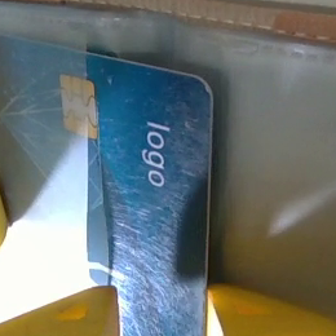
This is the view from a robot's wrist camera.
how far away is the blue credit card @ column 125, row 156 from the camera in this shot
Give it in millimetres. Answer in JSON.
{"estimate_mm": 98}
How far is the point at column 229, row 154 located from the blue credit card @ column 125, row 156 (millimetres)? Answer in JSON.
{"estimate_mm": 21}
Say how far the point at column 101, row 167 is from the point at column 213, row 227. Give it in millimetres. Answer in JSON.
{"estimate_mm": 26}
